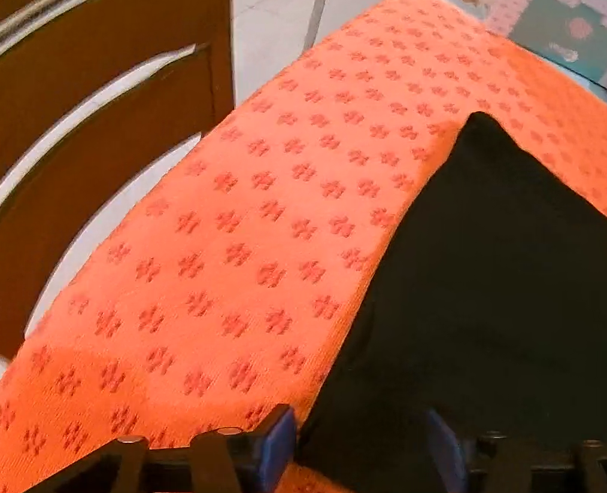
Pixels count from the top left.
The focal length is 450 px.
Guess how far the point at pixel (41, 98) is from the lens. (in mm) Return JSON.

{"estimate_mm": 310}

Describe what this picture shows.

A piece of black fabric lies on an orange surface patterned with small darker flowers, with brown wooden furniture at the upper left and dark gripper jaws along the bottom edge.

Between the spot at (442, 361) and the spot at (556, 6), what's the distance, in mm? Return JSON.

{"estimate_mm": 352}

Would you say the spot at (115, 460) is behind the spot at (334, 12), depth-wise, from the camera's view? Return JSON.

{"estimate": false}

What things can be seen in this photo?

A black cloth item, an orange flowered covering, a brown slatted wooden piece of furniture, light floor tiles, a partly visible patterned item at the top right, and the gripper's jaws.

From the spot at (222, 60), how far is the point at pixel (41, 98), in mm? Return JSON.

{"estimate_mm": 206}

